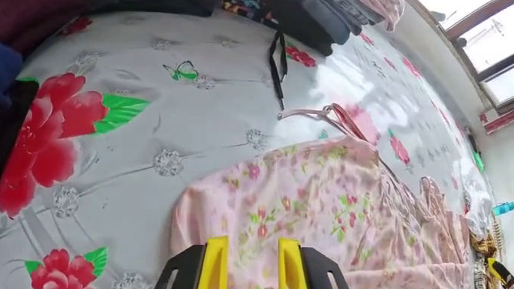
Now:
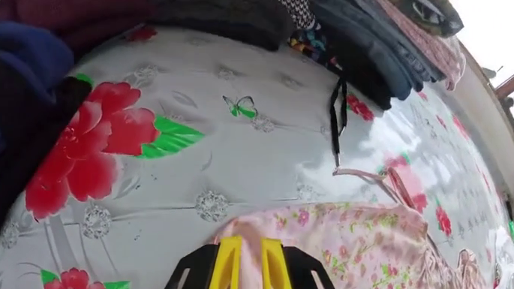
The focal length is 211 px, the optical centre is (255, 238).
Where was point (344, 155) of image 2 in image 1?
[288, 99]
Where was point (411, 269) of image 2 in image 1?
[370, 195]
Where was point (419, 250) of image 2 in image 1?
[374, 176]
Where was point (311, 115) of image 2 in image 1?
[251, 68]
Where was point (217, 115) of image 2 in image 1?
[160, 83]
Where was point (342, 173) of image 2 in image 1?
[287, 115]
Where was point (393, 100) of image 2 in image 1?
[334, 45]
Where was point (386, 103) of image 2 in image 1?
[327, 50]
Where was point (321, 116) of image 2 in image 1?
[261, 68]
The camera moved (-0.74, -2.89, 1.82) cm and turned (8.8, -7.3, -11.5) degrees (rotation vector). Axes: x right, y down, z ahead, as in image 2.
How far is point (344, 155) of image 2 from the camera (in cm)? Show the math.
Same point in image 1: (288, 99)
Lens distortion: too large to triangulate
Depth by eye ~ 29.3 cm
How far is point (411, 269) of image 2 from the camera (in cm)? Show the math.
Same point in image 1: (370, 195)
Lens distortion: too large to triangulate
Depth by eye ~ 27.3 cm
